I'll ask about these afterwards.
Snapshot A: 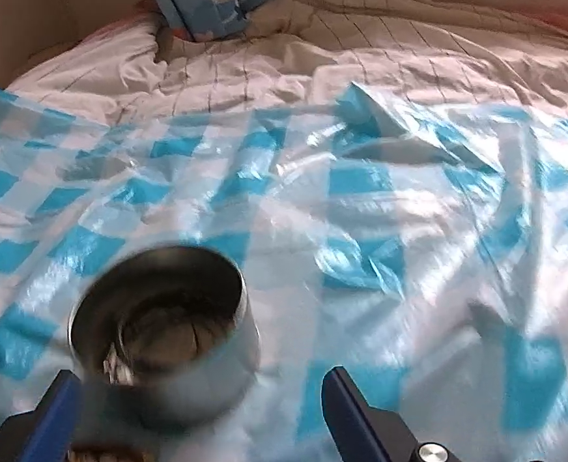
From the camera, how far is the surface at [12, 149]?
45.6 centimeters.

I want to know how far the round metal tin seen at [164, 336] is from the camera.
22.6 centimeters.

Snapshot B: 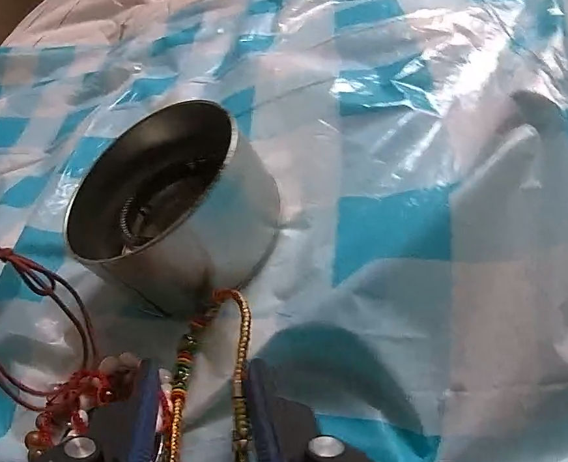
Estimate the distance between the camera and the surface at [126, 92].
37.1 centimeters.

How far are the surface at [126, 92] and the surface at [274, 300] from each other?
31.1 centimeters.

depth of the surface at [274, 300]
16.1 centimeters.

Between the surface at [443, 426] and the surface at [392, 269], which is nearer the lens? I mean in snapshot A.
The surface at [443, 426].

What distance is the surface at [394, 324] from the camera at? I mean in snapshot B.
12.2 centimeters.

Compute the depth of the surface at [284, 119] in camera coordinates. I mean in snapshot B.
22.8 centimeters.

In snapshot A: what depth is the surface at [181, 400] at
17.0 centimeters.

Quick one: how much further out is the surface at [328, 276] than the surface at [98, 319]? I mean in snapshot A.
5.1 centimeters.

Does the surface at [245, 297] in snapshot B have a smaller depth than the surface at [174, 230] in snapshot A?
Yep.

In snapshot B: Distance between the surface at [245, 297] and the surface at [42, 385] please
12.3 centimeters.

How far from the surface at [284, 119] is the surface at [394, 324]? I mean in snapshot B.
14.5 centimeters.

